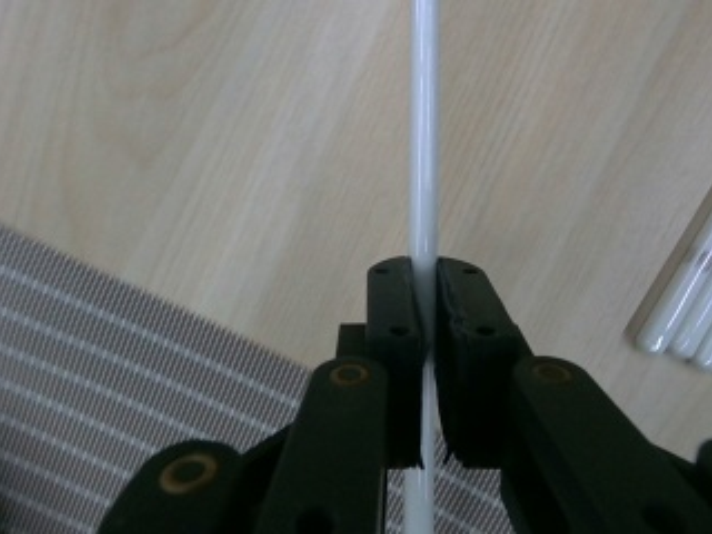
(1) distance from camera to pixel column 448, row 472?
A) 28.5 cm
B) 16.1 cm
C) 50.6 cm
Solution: B) 16.1 cm
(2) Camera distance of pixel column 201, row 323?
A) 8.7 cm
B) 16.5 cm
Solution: B) 16.5 cm
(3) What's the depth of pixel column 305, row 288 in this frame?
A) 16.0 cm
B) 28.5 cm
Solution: A) 16.0 cm
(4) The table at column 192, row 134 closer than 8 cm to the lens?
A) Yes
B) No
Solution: B) No
